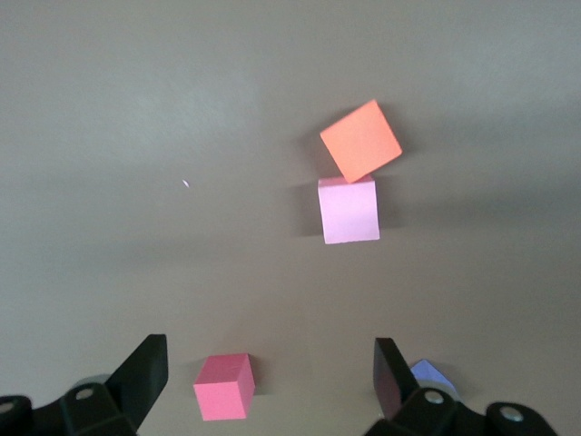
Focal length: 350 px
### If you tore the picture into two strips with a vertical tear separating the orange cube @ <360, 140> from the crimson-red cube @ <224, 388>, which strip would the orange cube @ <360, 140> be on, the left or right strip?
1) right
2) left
1

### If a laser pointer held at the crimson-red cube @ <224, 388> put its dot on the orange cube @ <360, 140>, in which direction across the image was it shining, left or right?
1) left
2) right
2

